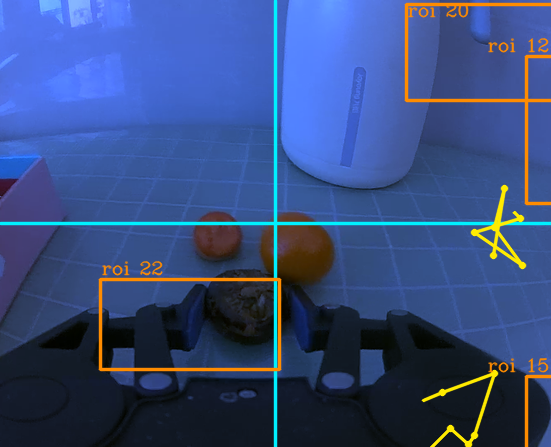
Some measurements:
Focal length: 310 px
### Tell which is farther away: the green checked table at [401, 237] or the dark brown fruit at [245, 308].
The green checked table.

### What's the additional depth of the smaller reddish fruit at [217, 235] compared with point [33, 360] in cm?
13 cm.

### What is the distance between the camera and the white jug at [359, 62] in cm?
18 cm.

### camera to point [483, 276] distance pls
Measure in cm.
18 cm.

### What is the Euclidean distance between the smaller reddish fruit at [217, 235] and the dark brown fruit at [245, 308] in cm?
7 cm.

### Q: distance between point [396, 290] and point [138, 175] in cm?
23 cm.

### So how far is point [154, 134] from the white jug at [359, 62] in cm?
24 cm.

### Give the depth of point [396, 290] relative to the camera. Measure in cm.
18 cm.

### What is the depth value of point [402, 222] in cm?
22 cm.

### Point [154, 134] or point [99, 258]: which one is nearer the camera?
Point [99, 258].

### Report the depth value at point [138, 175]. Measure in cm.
26 cm.

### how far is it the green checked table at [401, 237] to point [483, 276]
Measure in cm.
7 cm.

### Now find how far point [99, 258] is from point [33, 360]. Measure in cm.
15 cm.

